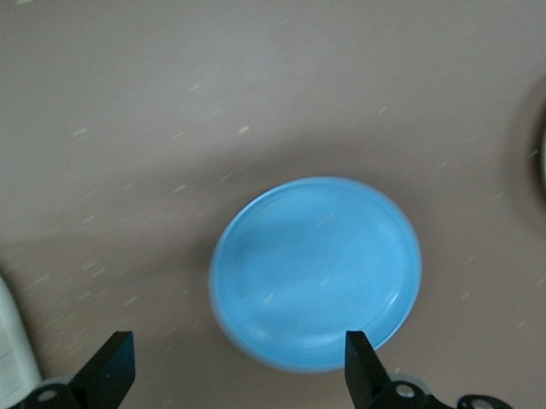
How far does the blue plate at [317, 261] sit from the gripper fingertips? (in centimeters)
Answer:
Something like 20.3 cm.
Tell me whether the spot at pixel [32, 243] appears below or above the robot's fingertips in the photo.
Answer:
In the photo, the spot at pixel [32, 243] is above the robot's fingertips.
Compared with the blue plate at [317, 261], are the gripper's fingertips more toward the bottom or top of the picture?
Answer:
The gripper's fingertips are nearer the bottom of the picture than the blue plate at [317, 261].
